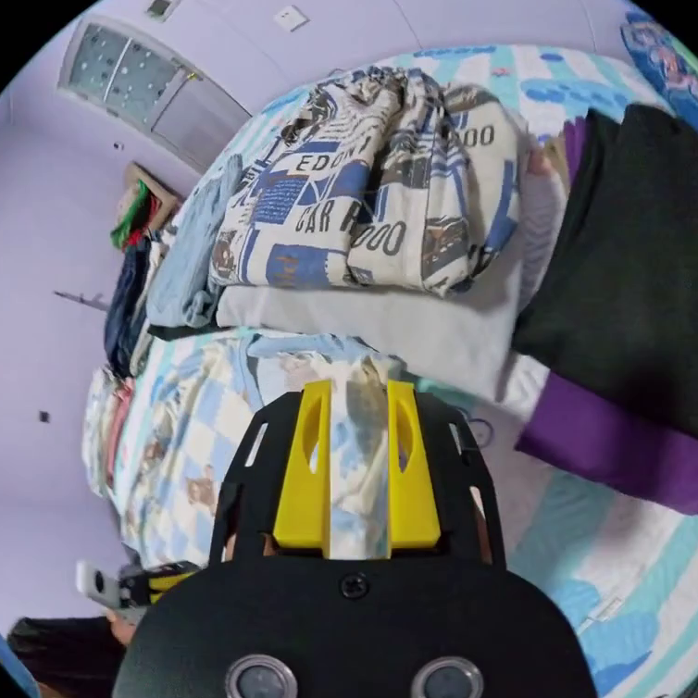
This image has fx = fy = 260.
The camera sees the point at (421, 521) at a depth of 6 cm.
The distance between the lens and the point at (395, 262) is 16 cm.
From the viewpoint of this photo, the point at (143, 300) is 55 cm away.
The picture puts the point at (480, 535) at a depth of 5 cm.
